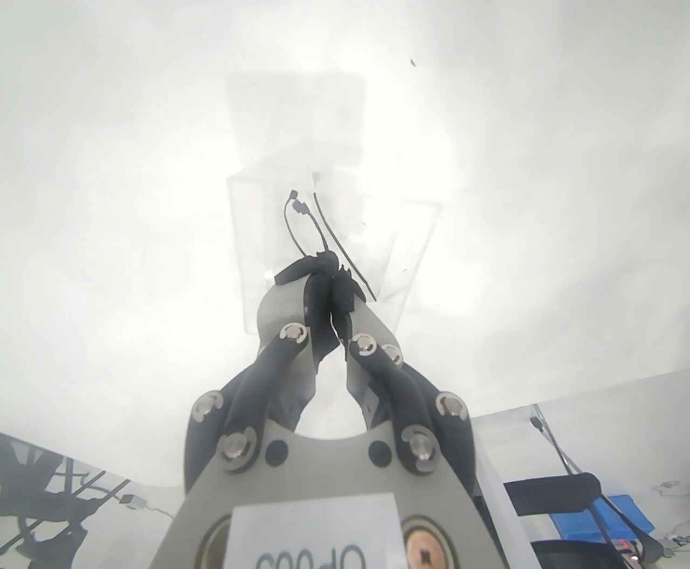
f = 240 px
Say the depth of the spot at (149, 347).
22.2cm
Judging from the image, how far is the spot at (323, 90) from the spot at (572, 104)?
12.5cm
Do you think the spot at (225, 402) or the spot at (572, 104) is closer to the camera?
the spot at (225, 402)
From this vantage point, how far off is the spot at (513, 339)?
20.9cm
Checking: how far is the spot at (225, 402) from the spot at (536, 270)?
20.9cm
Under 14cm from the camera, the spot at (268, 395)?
yep
